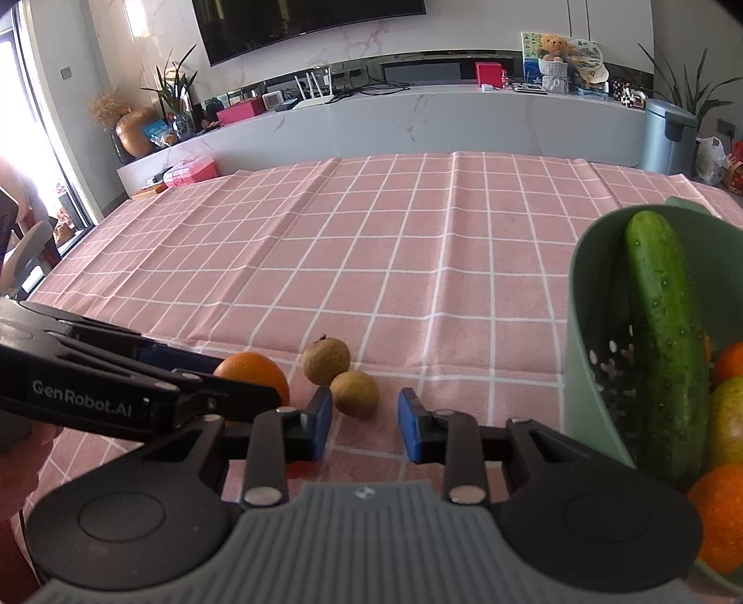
grip width for the small brown fruit:
26 millimeters
estimated depth of the small brown fruit:
166 millimeters
